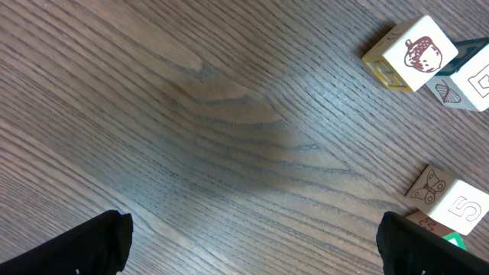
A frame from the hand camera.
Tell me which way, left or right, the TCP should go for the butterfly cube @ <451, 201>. Pretty sure it's right.
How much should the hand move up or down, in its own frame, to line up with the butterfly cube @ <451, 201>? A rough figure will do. You'd move 34 millimetres down.
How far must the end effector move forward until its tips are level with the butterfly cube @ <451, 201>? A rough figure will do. Approximately 54 millimetres.
